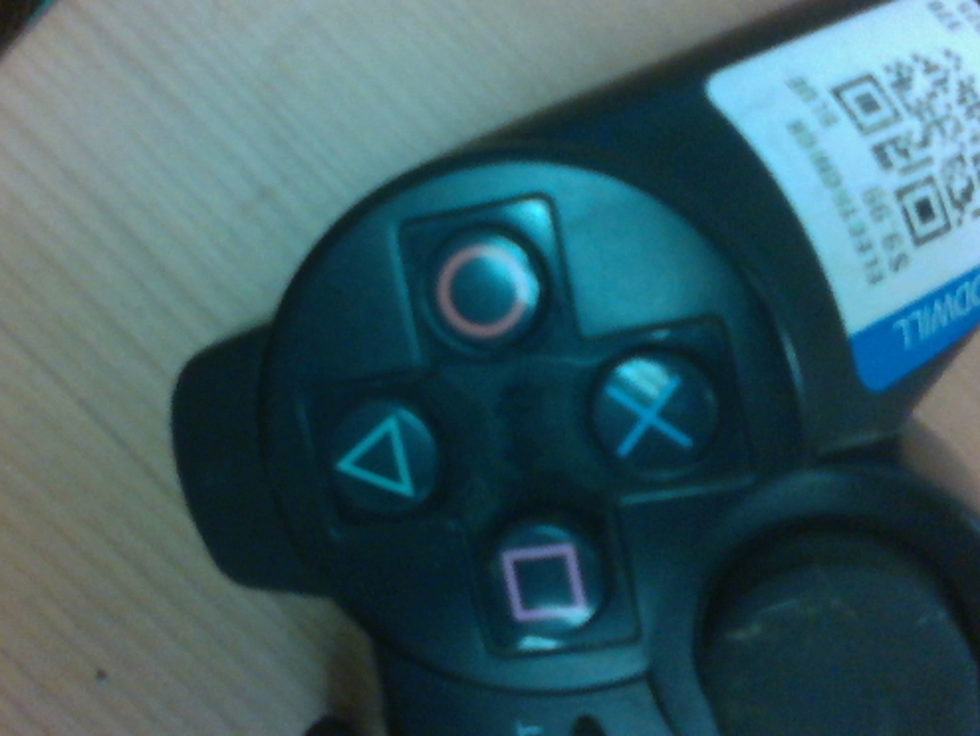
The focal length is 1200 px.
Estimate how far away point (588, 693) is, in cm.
10.2
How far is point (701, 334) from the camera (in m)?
0.09
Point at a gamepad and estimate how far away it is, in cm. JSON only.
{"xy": [568, 409], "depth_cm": 9.8}
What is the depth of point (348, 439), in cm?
10.1
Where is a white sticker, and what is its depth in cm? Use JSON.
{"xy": [889, 122], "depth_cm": 10.1}
